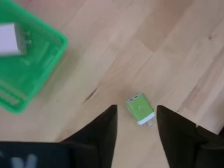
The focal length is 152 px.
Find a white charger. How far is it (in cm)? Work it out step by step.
Pixel: (2, 39)
Edge pixels: (2, 24), (5, 55)
Apparent span = √((5 - 2)² + (55 - 24)²) = 31 px
Physical span ≈ 4.1 cm
Distance from the camera = focal length · physical span / apparent span = 152 · 4.1 / 31 = 20.1 cm
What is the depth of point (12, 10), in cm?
19.8
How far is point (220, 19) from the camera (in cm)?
27.8
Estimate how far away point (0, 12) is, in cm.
22.6
